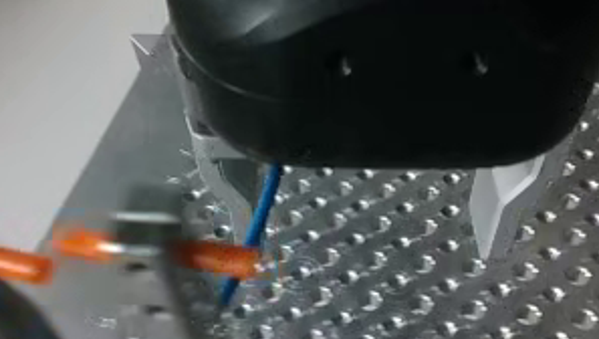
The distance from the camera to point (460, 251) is 0.260 meters.
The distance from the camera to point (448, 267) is 0.255 meters.
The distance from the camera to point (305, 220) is 0.282 meters.
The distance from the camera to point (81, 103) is 1.481 meters.
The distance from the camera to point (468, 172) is 0.289 meters.
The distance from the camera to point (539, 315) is 0.234 meters.
